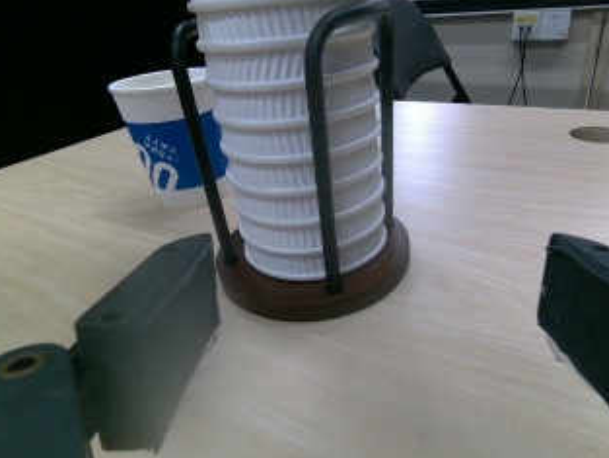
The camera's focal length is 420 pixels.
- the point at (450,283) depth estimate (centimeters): 20.9
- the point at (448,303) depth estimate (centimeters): 19.6
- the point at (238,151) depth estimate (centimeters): 18.7
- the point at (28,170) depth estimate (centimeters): 47.1
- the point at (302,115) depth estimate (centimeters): 16.9
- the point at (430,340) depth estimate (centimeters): 17.8
